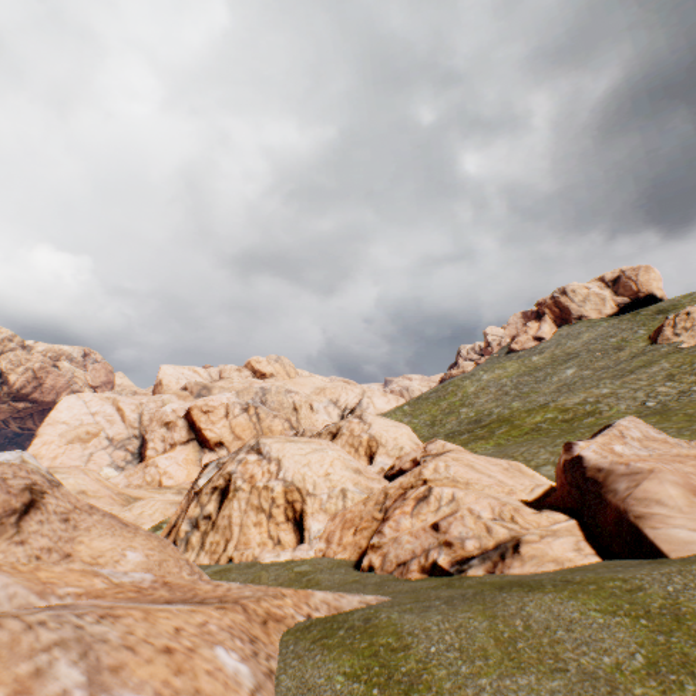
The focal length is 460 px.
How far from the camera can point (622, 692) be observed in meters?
4.32

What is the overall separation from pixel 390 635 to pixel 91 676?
3385 mm

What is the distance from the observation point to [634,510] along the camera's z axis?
996 centimetres

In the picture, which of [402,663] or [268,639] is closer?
[402,663]

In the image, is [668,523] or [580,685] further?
[668,523]

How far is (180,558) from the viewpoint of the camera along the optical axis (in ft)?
42.5

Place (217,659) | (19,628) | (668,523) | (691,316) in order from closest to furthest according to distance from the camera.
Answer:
(19,628)
(217,659)
(668,523)
(691,316)

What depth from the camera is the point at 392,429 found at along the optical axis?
38387 mm

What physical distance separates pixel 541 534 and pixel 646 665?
729cm

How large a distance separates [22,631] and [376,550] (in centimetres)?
1181

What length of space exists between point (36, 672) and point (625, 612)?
611 centimetres

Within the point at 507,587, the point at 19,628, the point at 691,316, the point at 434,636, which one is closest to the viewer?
the point at 19,628

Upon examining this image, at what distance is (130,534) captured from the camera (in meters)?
12.4

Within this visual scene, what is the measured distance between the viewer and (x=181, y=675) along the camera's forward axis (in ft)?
14.5

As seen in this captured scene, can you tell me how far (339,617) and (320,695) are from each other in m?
2.21

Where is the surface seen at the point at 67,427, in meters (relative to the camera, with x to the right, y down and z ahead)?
(-49.23, 14.25, 77.15)

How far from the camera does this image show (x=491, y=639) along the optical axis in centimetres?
538

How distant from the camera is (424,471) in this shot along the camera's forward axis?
17.9m

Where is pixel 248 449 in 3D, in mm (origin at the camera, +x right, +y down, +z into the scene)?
(-5656, 5740, 25312)

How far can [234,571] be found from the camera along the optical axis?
700 inches

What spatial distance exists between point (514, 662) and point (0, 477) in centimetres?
1185

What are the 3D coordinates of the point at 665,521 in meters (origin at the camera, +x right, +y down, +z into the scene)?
(5.99, 3.32, 9.13)
